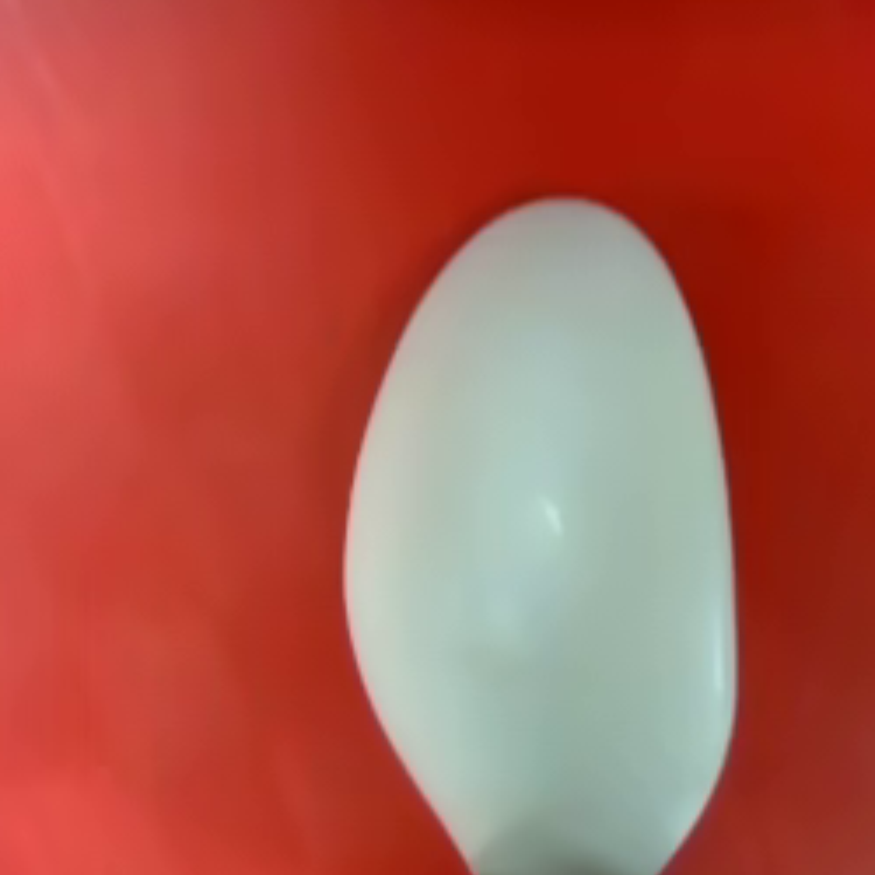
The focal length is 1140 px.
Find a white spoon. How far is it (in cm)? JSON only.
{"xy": [537, 523], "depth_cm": 8.3}
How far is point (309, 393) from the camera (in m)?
0.092
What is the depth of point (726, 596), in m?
0.089
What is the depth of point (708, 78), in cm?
8.5
